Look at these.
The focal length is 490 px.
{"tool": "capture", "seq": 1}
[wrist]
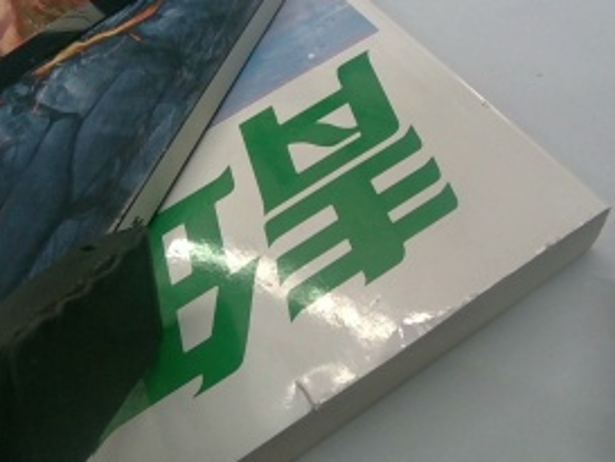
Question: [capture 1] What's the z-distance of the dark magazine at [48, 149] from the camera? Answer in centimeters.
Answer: About 12.2cm

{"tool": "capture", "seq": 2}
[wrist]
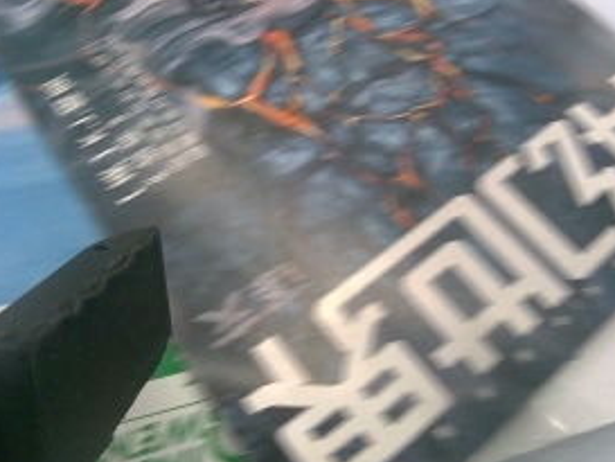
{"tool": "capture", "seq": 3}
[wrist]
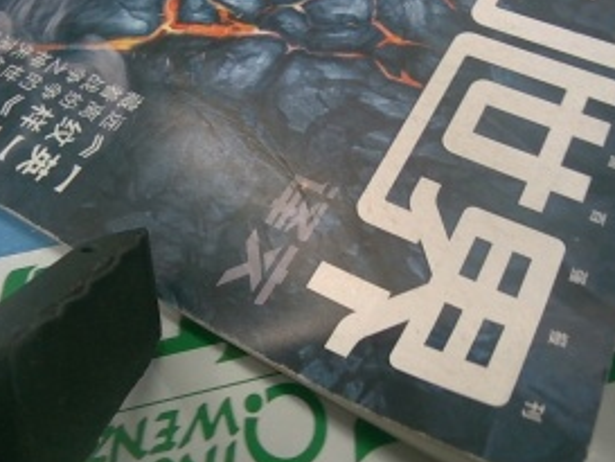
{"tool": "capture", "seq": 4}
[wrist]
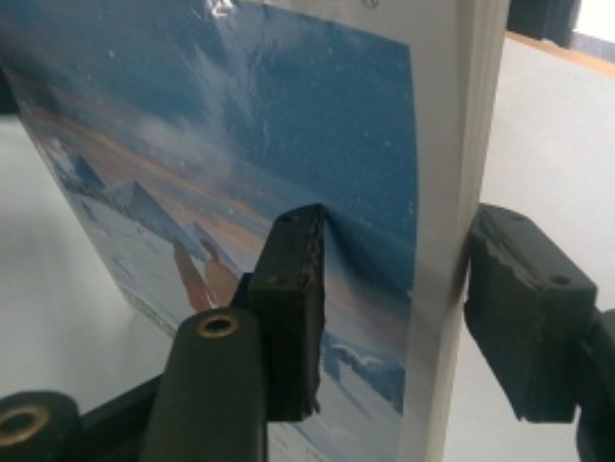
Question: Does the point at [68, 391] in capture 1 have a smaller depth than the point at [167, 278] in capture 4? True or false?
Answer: True

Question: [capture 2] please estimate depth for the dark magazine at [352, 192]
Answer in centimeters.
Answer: About 14.5cm

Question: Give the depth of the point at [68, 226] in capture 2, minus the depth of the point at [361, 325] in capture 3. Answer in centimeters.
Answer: 7.4cm

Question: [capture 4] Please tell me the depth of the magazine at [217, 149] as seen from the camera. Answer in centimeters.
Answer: About 12.6cm

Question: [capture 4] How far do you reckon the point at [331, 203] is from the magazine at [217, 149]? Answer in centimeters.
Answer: About 4.3cm

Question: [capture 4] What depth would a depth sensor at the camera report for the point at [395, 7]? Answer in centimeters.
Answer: About 6.3cm

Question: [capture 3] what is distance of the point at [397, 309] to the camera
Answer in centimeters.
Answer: About 7.9cm

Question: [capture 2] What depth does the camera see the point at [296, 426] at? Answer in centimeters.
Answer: About 12.1cm

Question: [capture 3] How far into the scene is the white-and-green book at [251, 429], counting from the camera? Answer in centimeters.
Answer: About 9.1cm

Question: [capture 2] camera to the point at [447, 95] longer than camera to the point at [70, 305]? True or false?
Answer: True

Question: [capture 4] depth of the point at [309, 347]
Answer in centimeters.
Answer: About 7.8cm

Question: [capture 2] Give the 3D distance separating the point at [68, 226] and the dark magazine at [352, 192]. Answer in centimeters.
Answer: About 8.6cm

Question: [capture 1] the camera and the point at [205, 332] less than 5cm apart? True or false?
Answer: False

